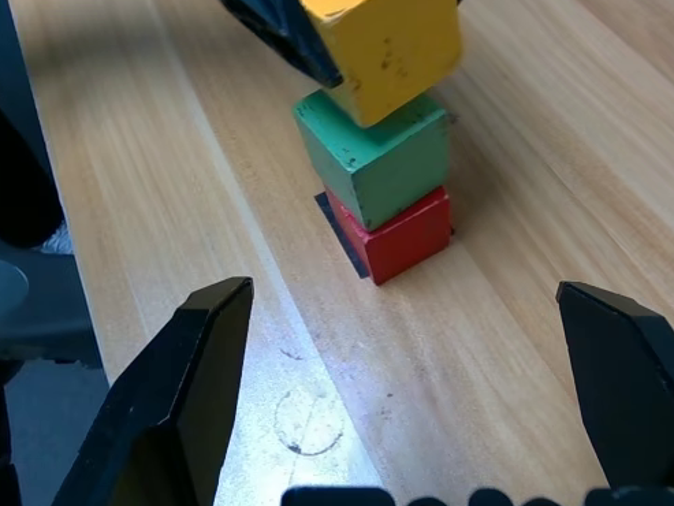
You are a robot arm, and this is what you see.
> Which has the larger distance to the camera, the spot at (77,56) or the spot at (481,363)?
The spot at (77,56).
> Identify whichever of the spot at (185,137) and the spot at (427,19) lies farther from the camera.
The spot at (185,137).
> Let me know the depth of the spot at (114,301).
Approximately 261 mm.
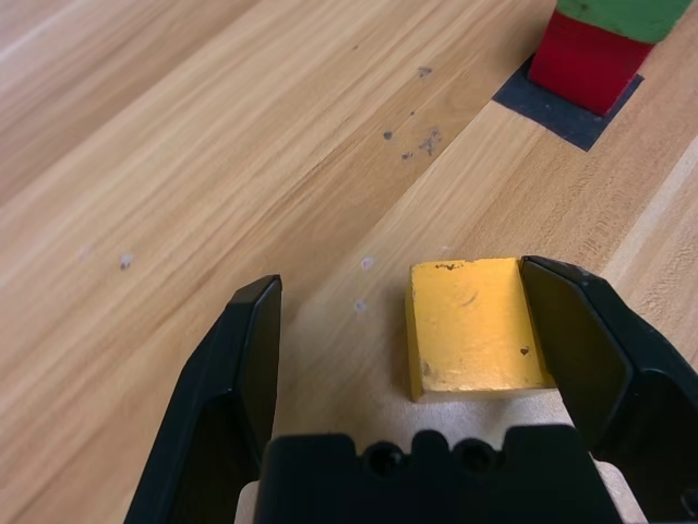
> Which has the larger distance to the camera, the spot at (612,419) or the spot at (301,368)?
The spot at (301,368).
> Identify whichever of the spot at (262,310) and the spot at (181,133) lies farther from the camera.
The spot at (181,133).
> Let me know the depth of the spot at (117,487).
Approximately 142 mm.
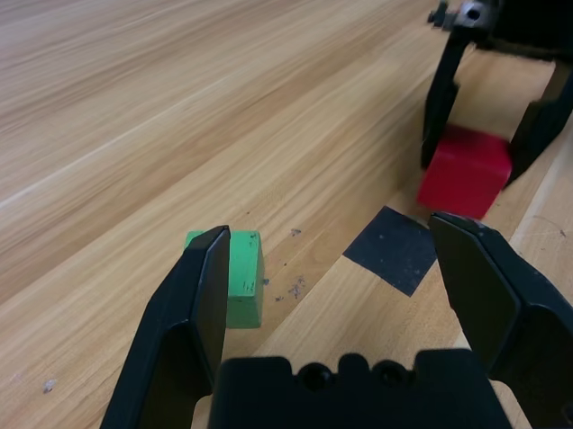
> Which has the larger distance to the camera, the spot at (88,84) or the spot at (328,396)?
The spot at (88,84).
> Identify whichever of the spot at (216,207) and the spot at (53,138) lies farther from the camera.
The spot at (53,138).
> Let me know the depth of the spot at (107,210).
Approximately 257 mm.
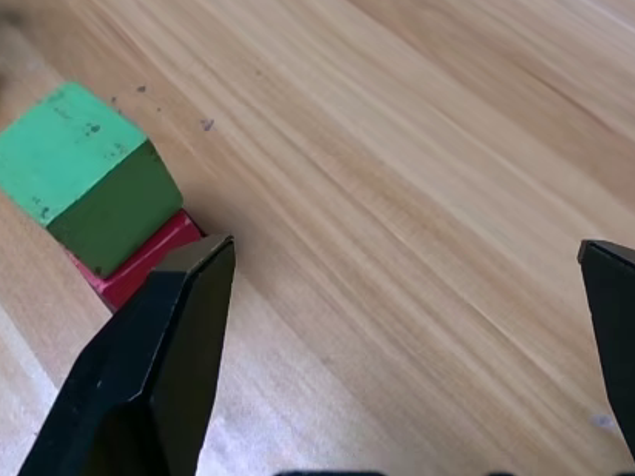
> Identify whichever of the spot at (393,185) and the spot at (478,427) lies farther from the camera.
The spot at (393,185).
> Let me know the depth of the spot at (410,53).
Approximately 292 mm.
